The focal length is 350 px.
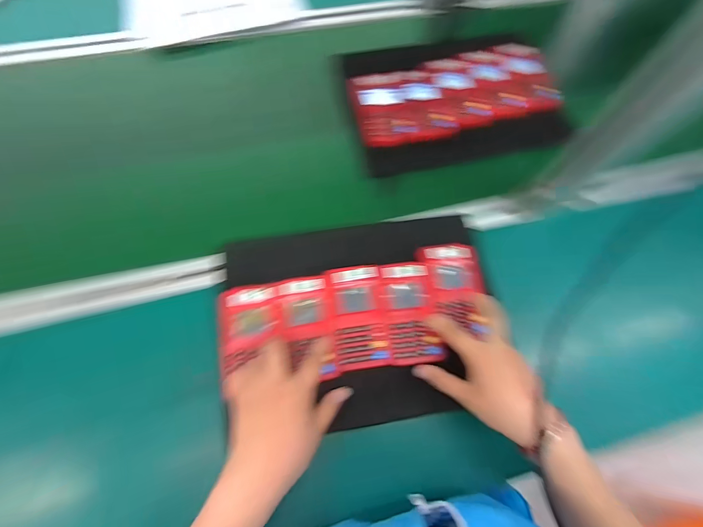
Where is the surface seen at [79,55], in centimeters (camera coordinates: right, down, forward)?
(-45.2, -34.6, 57.6)

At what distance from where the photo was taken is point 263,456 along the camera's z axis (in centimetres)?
29.4

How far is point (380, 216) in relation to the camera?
33.70 inches

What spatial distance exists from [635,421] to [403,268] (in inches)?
31.80

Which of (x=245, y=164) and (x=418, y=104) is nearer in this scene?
(x=418, y=104)

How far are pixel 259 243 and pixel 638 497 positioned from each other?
113.4cm

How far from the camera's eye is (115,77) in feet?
1.974

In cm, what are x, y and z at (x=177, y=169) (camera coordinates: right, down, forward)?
(-36.0, -19.5, 71.7)

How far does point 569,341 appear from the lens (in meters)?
0.944

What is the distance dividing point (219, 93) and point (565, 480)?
32.17 inches

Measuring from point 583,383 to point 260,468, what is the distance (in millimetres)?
949

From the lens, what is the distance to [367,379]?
488mm

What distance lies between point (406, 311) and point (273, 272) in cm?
18.9

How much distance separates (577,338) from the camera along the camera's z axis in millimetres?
923

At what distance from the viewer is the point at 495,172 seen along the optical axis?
26.31 inches

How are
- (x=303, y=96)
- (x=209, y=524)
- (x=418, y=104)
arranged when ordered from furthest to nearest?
(x=303, y=96) > (x=418, y=104) > (x=209, y=524)

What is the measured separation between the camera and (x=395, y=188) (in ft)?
2.675

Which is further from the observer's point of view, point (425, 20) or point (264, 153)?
point (264, 153)

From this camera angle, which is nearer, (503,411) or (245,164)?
(503,411)

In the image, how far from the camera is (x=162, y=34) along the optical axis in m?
0.622

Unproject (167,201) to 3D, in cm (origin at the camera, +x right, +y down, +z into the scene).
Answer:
(-38.1, -12.8, 71.6)

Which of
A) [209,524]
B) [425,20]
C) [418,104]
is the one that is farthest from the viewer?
[425,20]

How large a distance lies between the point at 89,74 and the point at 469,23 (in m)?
0.677
